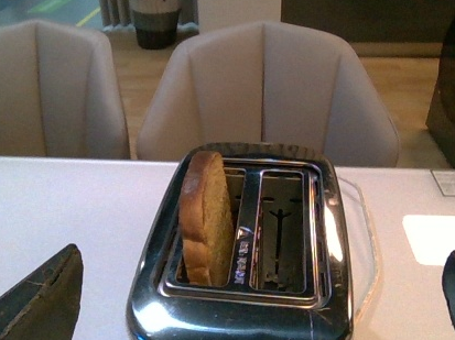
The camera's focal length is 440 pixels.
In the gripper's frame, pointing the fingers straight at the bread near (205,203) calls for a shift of 2.4 centimeters left and 12.1 centimeters down.
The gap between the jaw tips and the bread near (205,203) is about 23.3 centimeters.
